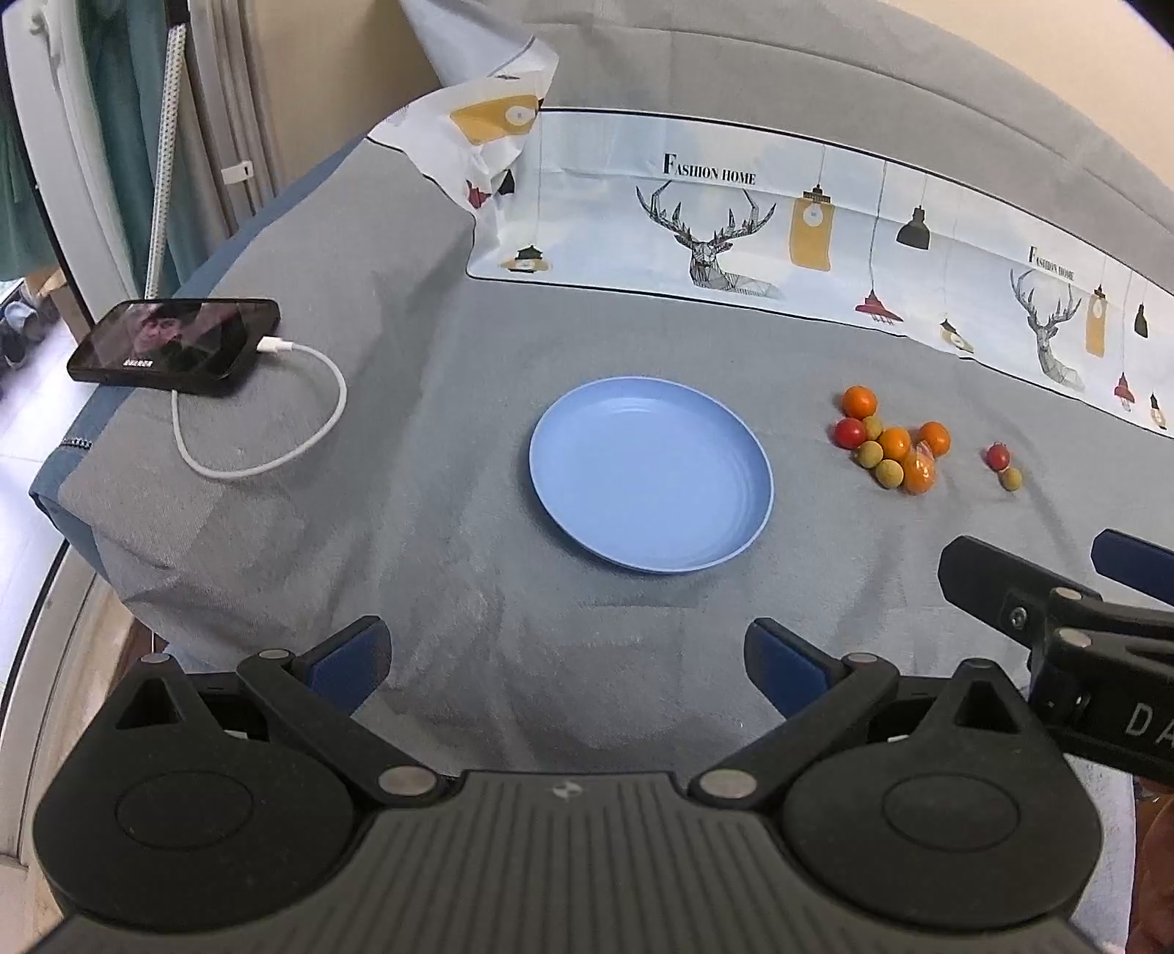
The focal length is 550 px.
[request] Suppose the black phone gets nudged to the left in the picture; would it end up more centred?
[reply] no
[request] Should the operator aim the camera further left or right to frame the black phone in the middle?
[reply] left
